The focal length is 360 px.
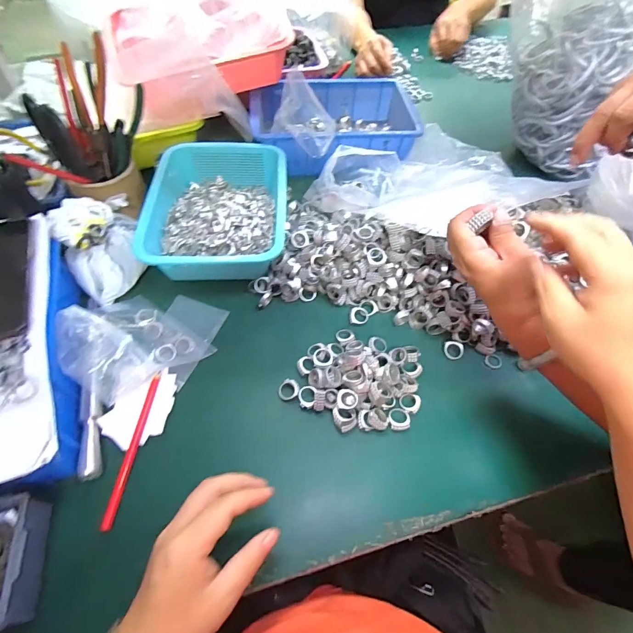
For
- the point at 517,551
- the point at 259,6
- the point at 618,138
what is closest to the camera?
the point at 618,138

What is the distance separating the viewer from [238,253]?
46.8 centimetres

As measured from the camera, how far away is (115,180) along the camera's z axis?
0.509m

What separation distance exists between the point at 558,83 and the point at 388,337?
0.495 m

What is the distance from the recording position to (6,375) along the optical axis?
320 mm

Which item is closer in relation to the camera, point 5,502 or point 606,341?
point 606,341

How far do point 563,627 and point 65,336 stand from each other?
1.099 metres

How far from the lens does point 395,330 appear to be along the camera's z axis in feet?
1.582

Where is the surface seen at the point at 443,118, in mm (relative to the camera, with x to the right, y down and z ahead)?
(360, -561, 1021)

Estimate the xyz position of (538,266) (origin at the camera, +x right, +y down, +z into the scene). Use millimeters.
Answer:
(169, -38, 275)

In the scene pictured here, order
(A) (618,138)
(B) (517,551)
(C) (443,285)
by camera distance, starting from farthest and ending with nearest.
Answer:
(B) (517,551) > (C) (443,285) > (A) (618,138)

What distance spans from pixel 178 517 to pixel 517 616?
94.1 centimetres

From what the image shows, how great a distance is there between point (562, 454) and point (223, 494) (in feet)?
1.125

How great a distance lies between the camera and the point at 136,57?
1.897 ft

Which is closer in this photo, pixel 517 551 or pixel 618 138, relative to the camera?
pixel 618 138

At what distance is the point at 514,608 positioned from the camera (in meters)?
0.820

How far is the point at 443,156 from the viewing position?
0.669 m

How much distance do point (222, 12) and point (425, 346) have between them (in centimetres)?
59.8

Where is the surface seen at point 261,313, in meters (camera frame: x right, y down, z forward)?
(-0.076, -0.005, 0.496)

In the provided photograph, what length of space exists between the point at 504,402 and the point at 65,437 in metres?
0.478

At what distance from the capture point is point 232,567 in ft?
0.849

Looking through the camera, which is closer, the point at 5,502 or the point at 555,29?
the point at 5,502

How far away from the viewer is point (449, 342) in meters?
0.460
